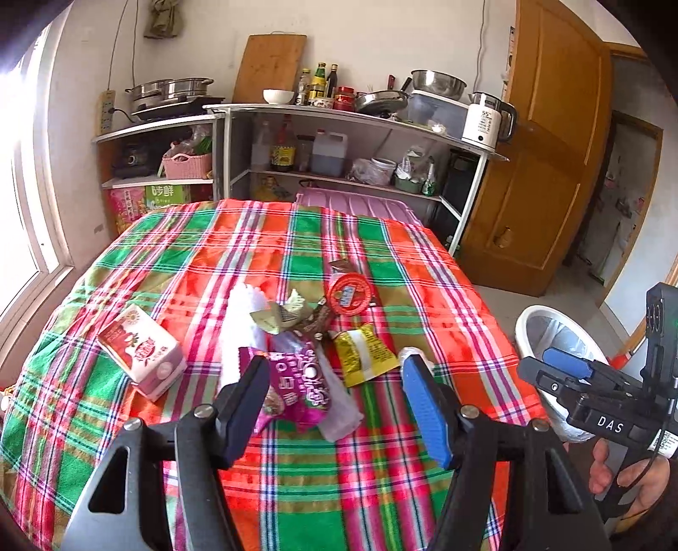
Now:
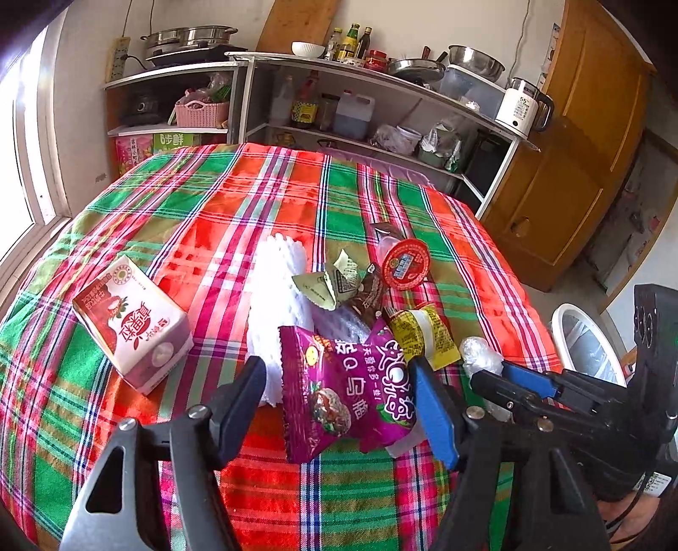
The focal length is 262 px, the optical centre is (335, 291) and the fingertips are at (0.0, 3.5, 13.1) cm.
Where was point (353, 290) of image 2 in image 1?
[295, 319]
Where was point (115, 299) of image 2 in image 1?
[129, 334]
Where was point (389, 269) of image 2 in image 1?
[335, 300]
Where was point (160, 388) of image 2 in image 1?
[163, 397]
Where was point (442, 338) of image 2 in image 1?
[378, 350]
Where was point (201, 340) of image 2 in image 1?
[192, 363]
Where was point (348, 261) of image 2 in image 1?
[298, 297]
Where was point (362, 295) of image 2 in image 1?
[308, 322]
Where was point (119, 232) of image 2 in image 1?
[126, 284]
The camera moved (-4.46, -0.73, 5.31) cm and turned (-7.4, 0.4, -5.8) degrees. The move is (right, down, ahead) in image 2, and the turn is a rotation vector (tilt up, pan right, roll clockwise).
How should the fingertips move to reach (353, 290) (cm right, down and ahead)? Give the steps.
In image 1: (295, 319)
Lens distortion: small
With the camera's turn undone = (295, 319) rotated by (7.4, -0.4, 5.8) degrees = (292, 281)
Disparity in x = 292 − 353 = -61 px
Pixels from centre = 292 − 335 = -43 px
Depth = (focal length × move right − pixels from centre × move ahead) / disparity = (262 × (-4.46) − (-43) × 5.31) / (-61) = (-1168.52 − (-228.33)) / (-61) = -940.19 / (-61) = 15.4 cm
Right of the camera = (x − centre x) × depth / focal length = (353 − 335) × 15.4 / 262 = 1.1 cm
Down from the camera = (y − centre y) × depth / focal length = (290 − 291) × 15.4 / 262 = -0.1 cm
From the fingertips = (right, down, depth) − fingertips = (1.1, -0.1, 15.4) − (0.0, 3.5, 13.1) = (1.1, -3.6, 2.3) cm
Between the fingers? no
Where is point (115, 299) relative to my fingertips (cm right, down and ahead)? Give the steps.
In image 1: (129, 334)
Lens distortion: too large to triangulate
Depth ≈ 11.1 cm
Right of the camera ≈ -12.7 cm
Down from the camera ≈ 0.4 cm
From the fingertips = (right, down, depth) − fingertips = (-12.7, 0.4, 11.1) − (0.0, 3.5, 13.1) = (-12.7, -3.1, -2.0) cm
Between the fingers? no
